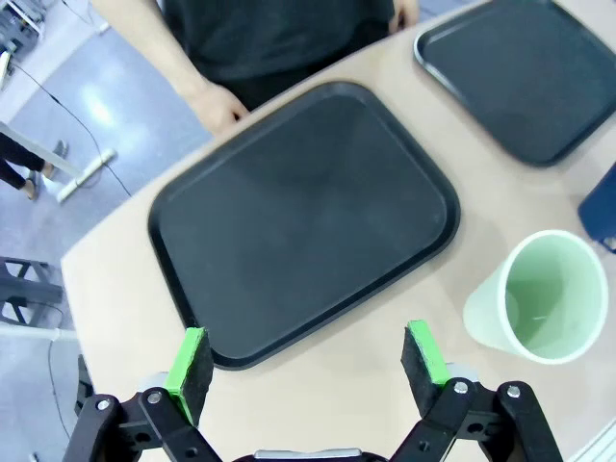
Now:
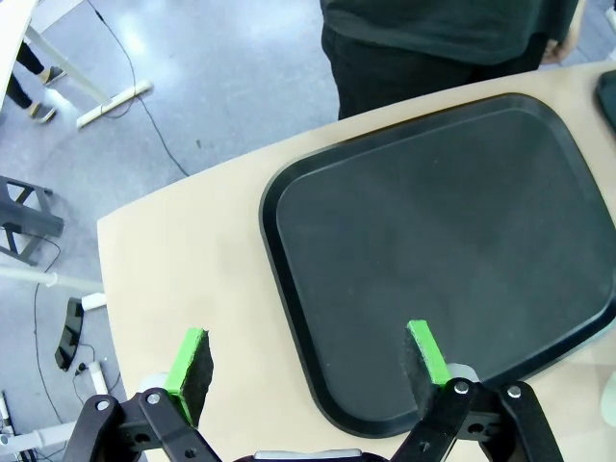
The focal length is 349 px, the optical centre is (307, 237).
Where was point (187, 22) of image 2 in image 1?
[135, 88]
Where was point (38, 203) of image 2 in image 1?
[37, 275]
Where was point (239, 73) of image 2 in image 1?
[187, 125]
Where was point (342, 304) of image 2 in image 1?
[208, 275]
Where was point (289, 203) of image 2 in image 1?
[169, 215]
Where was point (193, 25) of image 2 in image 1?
[142, 89]
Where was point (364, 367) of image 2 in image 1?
[228, 317]
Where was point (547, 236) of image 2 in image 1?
[363, 187]
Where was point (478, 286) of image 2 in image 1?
[304, 240]
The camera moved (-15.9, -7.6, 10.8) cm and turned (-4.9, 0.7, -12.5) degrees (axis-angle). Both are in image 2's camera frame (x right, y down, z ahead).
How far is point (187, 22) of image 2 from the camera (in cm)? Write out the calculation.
Match in image 1: (135, 88)
Lens distortion: too large to triangulate
Estimated depth ≈ 158.4 cm
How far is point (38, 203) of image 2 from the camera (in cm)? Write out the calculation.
Match in image 1: (37, 275)
Lens distortion: too large to triangulate
Estimated depth ≈ 139.2 cm
